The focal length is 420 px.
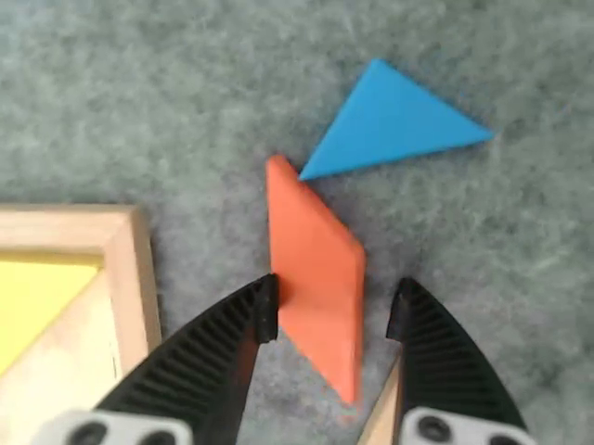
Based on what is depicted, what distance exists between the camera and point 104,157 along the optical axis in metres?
0.121

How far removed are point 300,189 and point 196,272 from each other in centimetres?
4.3

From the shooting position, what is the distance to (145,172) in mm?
121

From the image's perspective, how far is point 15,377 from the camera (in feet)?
0.471

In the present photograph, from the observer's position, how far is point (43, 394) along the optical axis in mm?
144

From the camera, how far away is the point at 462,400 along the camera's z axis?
80 millimetres

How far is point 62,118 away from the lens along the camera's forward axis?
119 millimetres

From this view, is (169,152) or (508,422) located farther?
(169,152)

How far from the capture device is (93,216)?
115 mm

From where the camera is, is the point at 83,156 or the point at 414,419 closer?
the point at 414,419

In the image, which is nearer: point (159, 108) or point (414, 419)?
point (414, 419)

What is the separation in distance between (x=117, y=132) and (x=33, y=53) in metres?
0.030

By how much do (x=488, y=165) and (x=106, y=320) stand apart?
4.77 inches

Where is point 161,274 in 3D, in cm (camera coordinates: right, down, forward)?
(-4.0, 1.8, 13.0)

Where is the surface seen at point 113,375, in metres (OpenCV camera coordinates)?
(-0.058, 0.052, 0.139)

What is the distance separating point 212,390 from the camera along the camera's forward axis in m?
0.084

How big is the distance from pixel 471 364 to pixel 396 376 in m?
0.046

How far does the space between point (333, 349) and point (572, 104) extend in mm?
90

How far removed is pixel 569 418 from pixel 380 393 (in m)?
0.058

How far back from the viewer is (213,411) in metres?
0.079

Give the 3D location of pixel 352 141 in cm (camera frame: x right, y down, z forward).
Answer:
(1.5, -1.9, 10.6)
